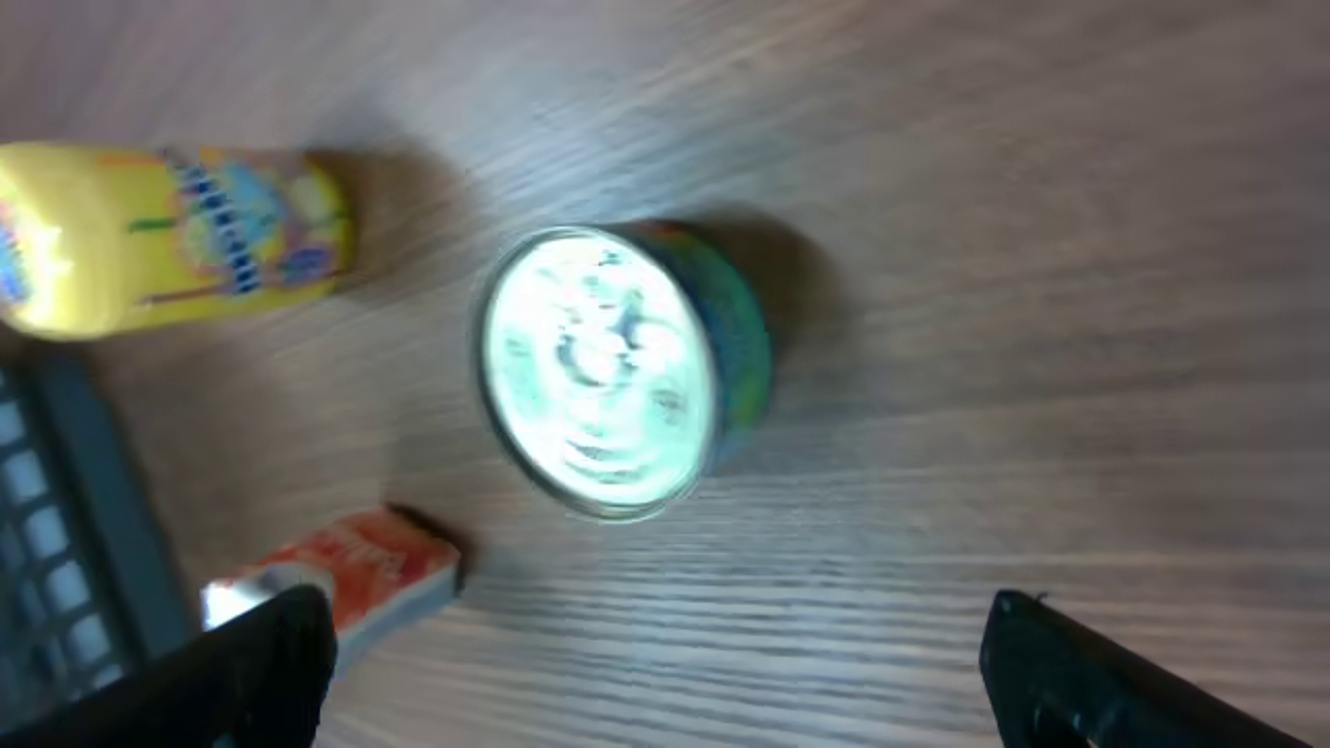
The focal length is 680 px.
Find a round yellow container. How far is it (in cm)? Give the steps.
Location: (177, 235)
Opposite edges: (175, 150), (175, 321)
Span in the image = 321 − 150 = 171 px
Real span ≈ 5.3 cm
Distance from the camera = focal length × real span / span in the image = 680 × 5.3 / 171 = 21.1 cm
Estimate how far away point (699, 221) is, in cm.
17.6
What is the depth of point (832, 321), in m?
0.163
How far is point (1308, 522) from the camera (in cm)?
12.3
